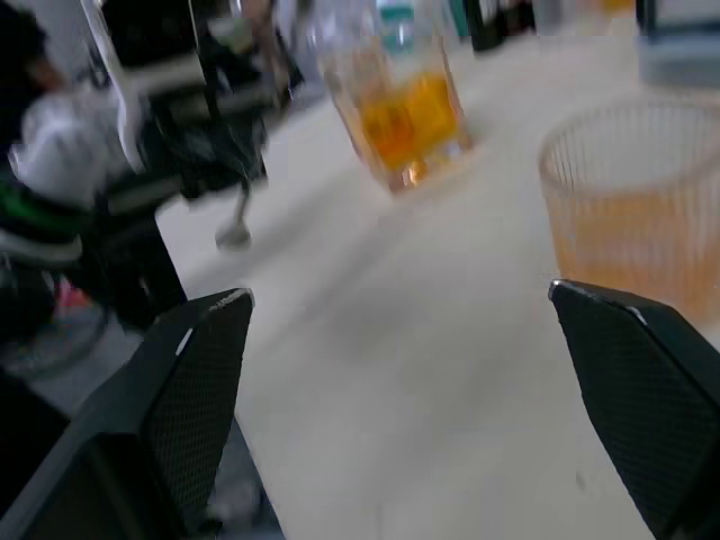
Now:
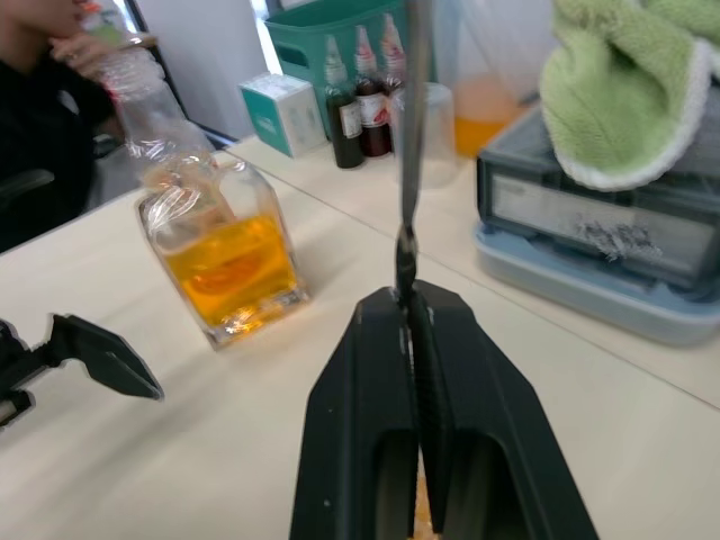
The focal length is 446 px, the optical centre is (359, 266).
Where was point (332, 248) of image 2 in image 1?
[482, 111]
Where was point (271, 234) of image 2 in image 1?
[434, 76]
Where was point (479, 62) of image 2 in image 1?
out of view
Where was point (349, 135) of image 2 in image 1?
[486, 21]
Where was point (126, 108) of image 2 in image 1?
out of view
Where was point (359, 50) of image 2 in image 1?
out of view
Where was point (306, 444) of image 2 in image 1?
on the gripper
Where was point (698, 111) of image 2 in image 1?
out of view
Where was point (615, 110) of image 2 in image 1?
out of view
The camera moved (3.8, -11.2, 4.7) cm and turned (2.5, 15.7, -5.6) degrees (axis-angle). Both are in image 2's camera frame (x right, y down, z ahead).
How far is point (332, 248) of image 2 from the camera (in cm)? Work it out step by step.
Same point in image 1: (482, 111)
Lens distortion: small
Corrected for the turn = (482, 111) rotated by (-2.5, -15.7, 5.6) degrees = (369, 144)
Shift in y = 144 − 248 = -104 px
Pixels from centre = 144 − 266 = -122 px
Depth = (focal length × move down − pixels from centre × move ahead) / shift = (446 × (-11.2) − (-122) × 4.7) / (-104) = (-4995.2 − (-573.4)) / (-104) = -4421.8 / (-104) = 42.5 cm
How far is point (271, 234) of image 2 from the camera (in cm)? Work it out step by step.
Same point in image 1: (434, 76)
Lens distortion: small
Corrected for the turn = (434, 76) rotated by (-2.5, -15.7, 5.6) degrees = (328, 103)
Shift in y = 103 − 234 = -131 px
Pixels from centre = 103 − 266 = -163 px
Depth = (focal length × move down − pixels from centre × move ahead) / shift = (446 × (-11.2) − (-163) × 4.7) / (-131) = (-4995.2 − (-766.1)) / (-131) = -4229.1 / (-131) = 32.3 cm
